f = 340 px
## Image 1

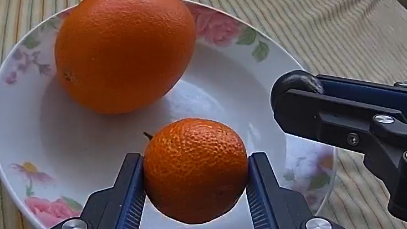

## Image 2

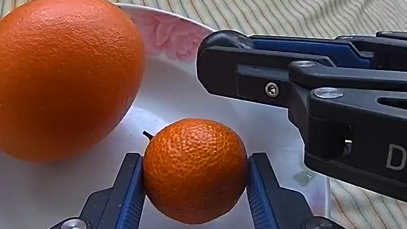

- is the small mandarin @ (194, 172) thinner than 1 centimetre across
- no
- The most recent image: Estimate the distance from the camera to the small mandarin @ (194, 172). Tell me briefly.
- Close to 10.2 centimetres.
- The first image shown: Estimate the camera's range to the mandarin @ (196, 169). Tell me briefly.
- 10.2 centimetres from the camera.
